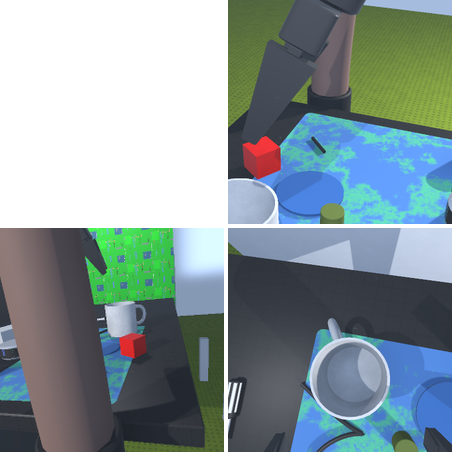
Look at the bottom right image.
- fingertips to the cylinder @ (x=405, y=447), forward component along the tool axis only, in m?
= 0.099
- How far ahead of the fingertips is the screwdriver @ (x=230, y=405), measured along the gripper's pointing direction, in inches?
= 6.6
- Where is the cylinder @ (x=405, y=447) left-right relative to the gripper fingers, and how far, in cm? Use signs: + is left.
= -7.6
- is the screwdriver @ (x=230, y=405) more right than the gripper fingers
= No
